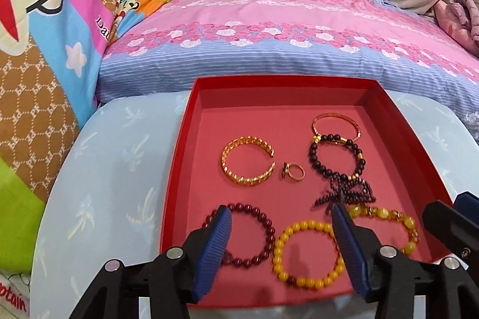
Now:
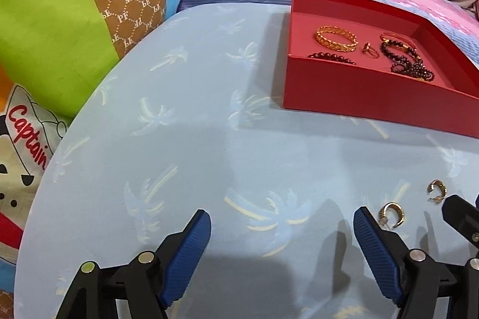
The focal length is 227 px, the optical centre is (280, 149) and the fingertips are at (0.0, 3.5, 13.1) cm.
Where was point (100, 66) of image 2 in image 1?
[31, 221]
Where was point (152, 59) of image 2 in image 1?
[67, 220]
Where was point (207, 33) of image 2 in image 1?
[110, 171]
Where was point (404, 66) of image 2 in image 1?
[335, 190]
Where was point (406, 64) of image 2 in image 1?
[338, 184]
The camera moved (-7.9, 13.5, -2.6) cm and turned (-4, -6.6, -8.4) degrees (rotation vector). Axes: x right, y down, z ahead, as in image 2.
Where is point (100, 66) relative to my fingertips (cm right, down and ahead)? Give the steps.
Match in image 1: (31, 221)
Lens distortion: too large to triangulate
Estimated depth: about 19.8 cm
Right of the camera: about -22.0 cm
Down from the camera: about -10.1 cm
From the fingertips = (right, down, depth) - fingertips = (-22.0, -10.1, 19.8) - (0.0, 3.5, 13.1) = (-22.0, -13.6, 6.7) cm
Between the fingers? no
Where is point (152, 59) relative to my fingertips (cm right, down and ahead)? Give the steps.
Match in image 1: (67, 220)
Lens distortion: too large to triangulate
Estimated depth: about 21.8 cm
Right of the camera: about -14.8 cm
Down from the camera: about -10.4 cm
From the fingertips = (right, down, depth) - fingertips = (-14.8, -10.4, 21.8) - (0.0, 3.5, 13.1) = (-14.8, -13.9, 8.7) cm
Between the fingers? no
